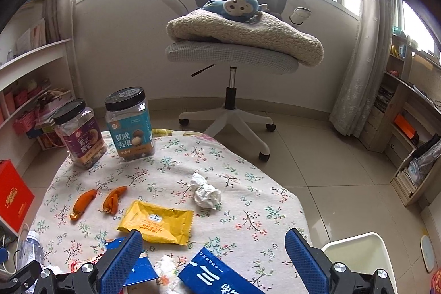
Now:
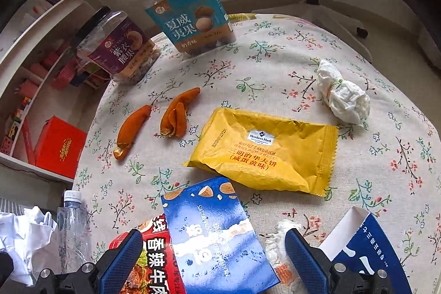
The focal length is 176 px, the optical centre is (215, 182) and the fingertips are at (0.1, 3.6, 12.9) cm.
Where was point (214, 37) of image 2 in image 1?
[141, 151]
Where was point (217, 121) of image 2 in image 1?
[134, 208]
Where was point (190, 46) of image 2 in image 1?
[126, 154]
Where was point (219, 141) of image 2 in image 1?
[134, 218]
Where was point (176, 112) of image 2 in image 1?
[113, 199]
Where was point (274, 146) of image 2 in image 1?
[161, 222]
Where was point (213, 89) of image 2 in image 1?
[134, 188]
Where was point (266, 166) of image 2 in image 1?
[156, 231]
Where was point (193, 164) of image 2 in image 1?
[120, 228]
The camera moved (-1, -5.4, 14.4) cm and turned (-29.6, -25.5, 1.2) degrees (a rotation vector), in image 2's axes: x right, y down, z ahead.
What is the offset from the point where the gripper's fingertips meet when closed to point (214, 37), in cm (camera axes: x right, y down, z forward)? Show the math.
Match in image 1: (141, 151)
Lens distortion: too large to triangulate
Estimated depth ≈ 19.2 cm
Right of the camera ≈ -0.1 cm
Down from the camera ≈ -21.2 cm
From the fingertips = (right, down, depth) - fingertips = (-0.1, -21.2, 19.2) - (0.1, 3.6, 12.9) = (-0.2, -24.8, 6.3) cm
Would closing now pinch that exact spot? no
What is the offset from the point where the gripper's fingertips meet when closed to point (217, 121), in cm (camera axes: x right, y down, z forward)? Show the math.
Match in image 1: (134, 208)
Lens distortion: small
Corrected for the turn = (134, 208) rotated by (29.6, 25.5, -1.2) degrees = (217, 115)
Shift in y = 115 - 121 = -6 px, too small to triangulate
Estimated depth ≈ 16.7 cm
Right of the camera ≈ 0.2 cm
Down from the camera ≈ -6.1 cm
From the fingertips = (right, down, depth) - fingertips = (0.2, -6.1, 16.7) - (0.1, 3.6, 12.9) = (0.1, -9.7, 3.8) cm
Would closing now pinch that exact spot? no
